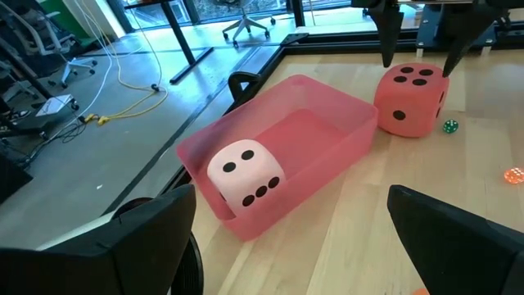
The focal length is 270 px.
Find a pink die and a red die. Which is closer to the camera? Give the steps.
Pink die: at (244, 169), depth: about 32.3 cm
Red die: at (412, 89), depth: about 35.7 cm
Depths: 32.3 < 35.7
Answer: pink die
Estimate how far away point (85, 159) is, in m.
2.188
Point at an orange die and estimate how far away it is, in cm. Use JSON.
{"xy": [510, 177], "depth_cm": 31.5}
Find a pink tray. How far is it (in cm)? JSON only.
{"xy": [308, 121], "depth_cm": 48.2}
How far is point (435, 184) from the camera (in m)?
0.336
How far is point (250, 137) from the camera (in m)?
0.482
